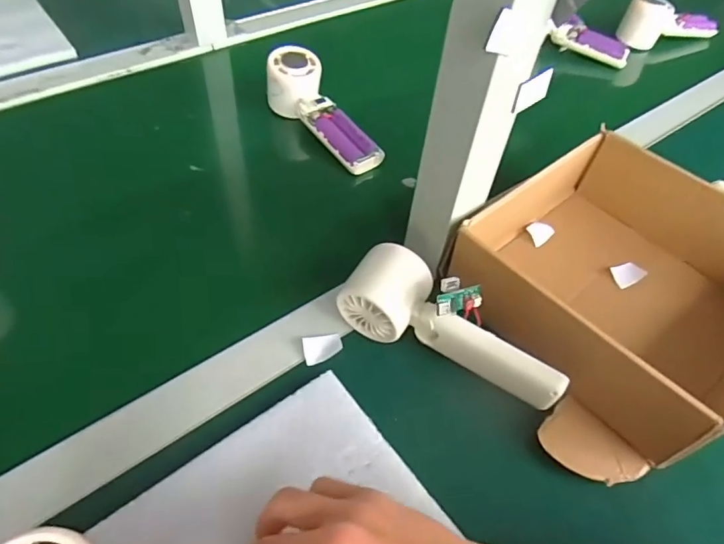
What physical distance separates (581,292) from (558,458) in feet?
0.507

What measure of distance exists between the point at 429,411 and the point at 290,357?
0.108 metres

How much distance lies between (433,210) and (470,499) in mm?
204

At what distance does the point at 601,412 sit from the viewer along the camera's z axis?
1.114 ft

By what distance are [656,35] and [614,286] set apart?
49.4 centimetres

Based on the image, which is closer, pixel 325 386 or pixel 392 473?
pixel 392 473

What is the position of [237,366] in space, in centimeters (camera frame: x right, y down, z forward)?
(-9.0, 6.8, 35.5)

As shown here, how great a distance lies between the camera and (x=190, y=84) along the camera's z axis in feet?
2.175

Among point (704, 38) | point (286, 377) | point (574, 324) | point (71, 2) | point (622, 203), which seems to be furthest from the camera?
point (704, 38)

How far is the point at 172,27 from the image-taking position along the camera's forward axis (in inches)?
26.47

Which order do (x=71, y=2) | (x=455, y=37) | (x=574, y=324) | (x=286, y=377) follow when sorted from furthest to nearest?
(x=71, y=2) > (x=286, y=377) > (x=574, y=324) > (x=455, y=37)

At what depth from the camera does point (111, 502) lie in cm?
28.6

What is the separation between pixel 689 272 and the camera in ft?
1.423

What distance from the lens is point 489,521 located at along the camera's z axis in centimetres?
31.4

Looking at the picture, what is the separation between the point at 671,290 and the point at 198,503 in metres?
0.404

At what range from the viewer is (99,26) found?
633mm

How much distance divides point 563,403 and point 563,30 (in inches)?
22.10

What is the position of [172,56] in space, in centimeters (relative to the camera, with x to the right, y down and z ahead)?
(-23.8, -27.2, 61.8)

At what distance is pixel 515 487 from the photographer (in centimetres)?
32.0

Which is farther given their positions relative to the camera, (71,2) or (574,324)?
(71,2)

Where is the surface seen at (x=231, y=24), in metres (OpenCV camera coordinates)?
(-0.175, -0.332, 0.660)

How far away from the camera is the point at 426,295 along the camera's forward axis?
0.356 m

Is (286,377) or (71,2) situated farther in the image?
(71,2)
